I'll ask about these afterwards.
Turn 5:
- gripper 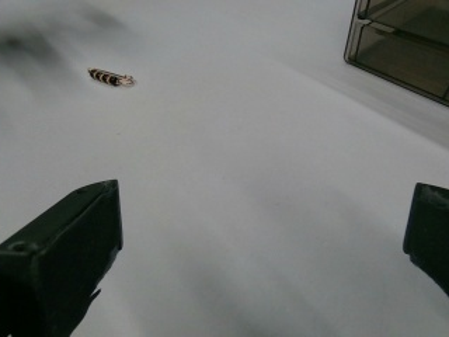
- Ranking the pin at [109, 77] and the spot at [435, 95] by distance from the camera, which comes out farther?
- the pin at [109, 77]
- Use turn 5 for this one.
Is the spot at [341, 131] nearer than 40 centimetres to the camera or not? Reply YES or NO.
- YES
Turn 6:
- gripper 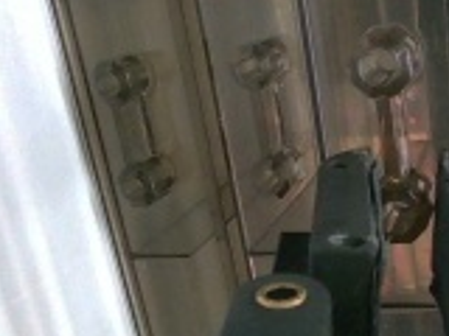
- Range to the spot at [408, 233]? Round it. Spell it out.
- eleven centimetres
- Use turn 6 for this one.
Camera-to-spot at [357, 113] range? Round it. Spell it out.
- eleven centimetres
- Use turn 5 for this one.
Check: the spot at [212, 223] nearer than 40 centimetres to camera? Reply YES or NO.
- YES
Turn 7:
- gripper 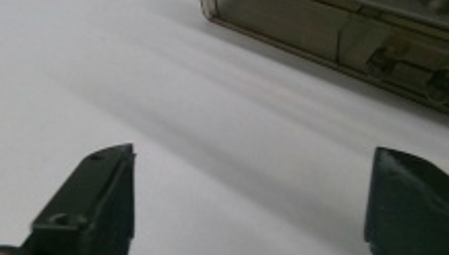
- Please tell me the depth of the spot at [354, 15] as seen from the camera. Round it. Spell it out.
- nineteen centimetres
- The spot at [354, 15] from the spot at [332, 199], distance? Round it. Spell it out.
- eight centimetres
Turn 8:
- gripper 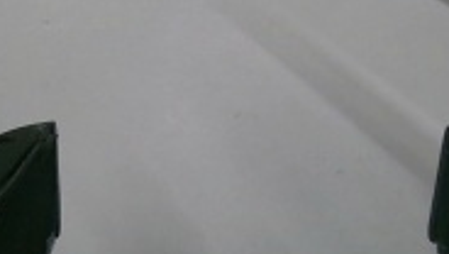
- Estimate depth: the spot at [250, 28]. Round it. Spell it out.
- twenty centimetres
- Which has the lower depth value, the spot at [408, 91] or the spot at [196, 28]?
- the spot at [408, 91]
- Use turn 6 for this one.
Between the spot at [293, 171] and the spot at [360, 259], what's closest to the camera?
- the spot at [360, 259]
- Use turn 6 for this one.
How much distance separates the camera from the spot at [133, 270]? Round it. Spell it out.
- seventeen centimetres
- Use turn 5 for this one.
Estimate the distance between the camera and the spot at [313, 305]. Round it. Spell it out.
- thirteen centimetres
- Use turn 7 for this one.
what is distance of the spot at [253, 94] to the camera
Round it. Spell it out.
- twenty-one centimetres
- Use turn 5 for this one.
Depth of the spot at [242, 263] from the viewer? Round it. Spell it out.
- fifteen centimetres
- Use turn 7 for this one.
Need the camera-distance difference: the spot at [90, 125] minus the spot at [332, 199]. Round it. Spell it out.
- four centimetres
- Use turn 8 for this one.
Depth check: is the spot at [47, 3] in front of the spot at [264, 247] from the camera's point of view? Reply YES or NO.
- NO
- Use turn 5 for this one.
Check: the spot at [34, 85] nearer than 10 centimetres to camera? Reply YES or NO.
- NO
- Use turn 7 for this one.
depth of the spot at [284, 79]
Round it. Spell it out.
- twenty-one centimetres
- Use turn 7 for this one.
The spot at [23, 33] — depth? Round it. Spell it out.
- twenty-seven centimetres
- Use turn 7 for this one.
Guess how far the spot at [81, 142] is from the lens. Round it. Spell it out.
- twenty-one centimetres
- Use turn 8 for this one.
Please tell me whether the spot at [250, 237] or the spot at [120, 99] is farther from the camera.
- the spot at [120, 99]
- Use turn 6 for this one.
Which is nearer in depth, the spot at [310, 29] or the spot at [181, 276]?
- the spot at [310, 29]
